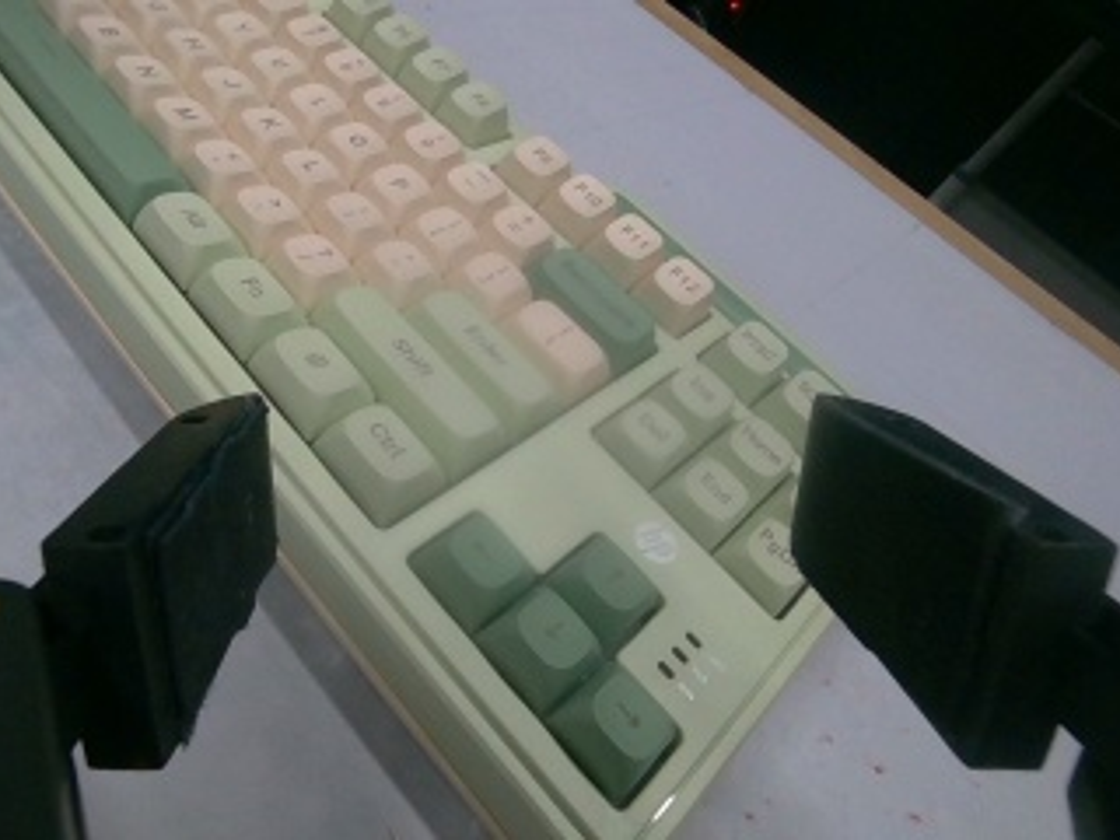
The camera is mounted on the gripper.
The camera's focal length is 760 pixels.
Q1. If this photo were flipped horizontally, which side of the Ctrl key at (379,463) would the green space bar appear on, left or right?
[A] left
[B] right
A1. B

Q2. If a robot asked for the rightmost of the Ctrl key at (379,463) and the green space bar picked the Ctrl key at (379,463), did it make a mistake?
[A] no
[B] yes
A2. A

